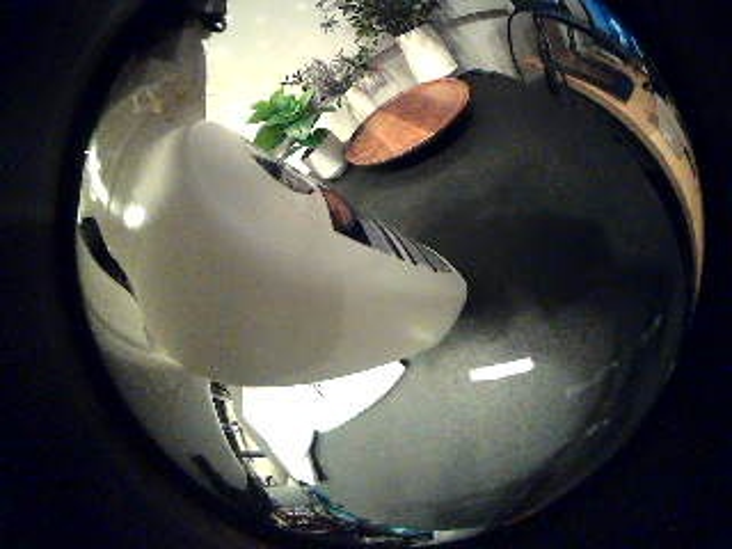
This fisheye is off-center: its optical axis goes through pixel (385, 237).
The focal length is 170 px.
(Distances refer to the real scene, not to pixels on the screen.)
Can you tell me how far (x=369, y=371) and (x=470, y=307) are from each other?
11.1cm

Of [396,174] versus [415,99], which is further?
[415,99]

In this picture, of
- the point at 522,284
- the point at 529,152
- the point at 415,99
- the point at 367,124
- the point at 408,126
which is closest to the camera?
the point at 522,284

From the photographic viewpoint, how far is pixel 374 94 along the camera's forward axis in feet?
1.368

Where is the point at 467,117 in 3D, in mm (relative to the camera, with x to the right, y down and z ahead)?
(133, -194, 240)

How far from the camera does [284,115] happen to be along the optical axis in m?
0.236

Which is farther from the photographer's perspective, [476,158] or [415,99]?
[415,99]

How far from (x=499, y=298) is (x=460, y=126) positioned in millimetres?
255

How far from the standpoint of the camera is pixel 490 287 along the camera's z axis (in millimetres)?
130

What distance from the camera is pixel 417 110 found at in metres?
0.265

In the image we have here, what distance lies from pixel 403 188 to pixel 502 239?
14.8 cm

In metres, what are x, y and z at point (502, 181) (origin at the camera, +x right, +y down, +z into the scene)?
(0.124, -0.056, 0.163)

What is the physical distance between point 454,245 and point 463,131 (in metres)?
0.189

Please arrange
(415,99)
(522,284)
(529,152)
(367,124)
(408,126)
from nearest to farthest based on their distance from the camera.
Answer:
(522,284) → (529,152) → (408,126) → (415,99) → (367,124)

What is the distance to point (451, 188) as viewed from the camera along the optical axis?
197mm

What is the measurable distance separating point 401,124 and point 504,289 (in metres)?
0.286

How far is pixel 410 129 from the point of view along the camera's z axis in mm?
244

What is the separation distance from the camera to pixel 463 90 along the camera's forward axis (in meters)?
0.214

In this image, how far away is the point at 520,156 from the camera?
0.161 m

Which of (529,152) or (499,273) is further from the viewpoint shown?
(529,152)

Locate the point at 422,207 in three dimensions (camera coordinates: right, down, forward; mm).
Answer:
(41, -32, 210)

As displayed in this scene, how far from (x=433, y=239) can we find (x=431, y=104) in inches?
9.67

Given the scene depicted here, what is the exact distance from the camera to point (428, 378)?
11.9 cm
